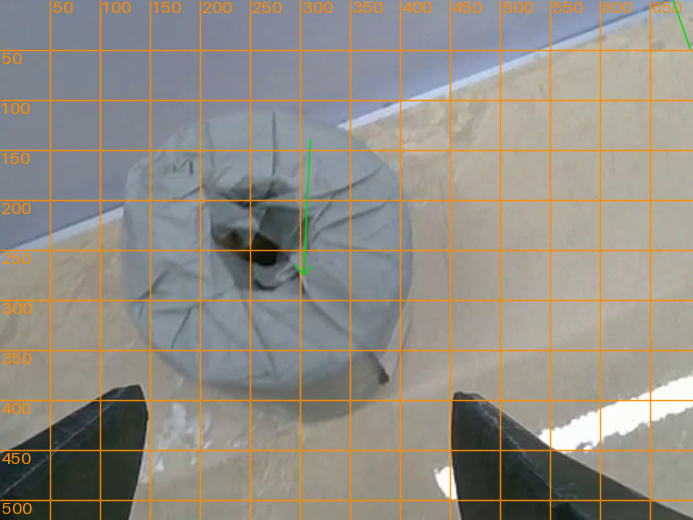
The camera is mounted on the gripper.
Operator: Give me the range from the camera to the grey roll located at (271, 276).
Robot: 22.9 centimeters.
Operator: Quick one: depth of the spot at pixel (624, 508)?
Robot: 8.4 centimeters.
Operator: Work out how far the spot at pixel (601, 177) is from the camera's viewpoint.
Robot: 35.4 centimeters.
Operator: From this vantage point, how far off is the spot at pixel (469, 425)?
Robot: 12.9 centimeters.
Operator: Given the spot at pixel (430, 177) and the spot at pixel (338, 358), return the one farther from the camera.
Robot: The spot at pixel (430, 177).
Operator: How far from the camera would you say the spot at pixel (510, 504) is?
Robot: 10.0 centimeters.
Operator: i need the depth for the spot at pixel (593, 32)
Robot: 38.2 centimeters.
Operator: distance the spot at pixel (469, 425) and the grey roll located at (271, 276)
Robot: 11.5 centimeters.
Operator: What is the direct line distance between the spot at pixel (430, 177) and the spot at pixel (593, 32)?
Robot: 12.3 centimeters.
